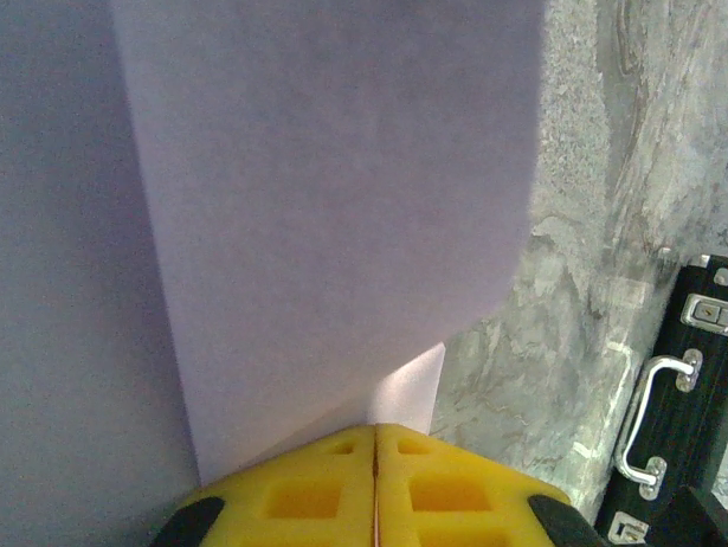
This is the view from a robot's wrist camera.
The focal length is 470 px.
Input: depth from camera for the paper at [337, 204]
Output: 7.2 centimetres
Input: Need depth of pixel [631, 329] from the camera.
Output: 30.2 centimetres
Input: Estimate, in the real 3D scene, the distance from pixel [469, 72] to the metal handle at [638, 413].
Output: 37.8 centimetres
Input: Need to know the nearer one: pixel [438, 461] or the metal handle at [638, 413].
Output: pixel [438, 461]
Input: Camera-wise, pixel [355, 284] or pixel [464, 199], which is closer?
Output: pixel [355, 284]
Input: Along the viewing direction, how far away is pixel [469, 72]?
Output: 9.0 centimetres
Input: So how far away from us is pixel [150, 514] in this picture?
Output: 6.2 centimetres
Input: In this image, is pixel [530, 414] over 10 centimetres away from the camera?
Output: yep
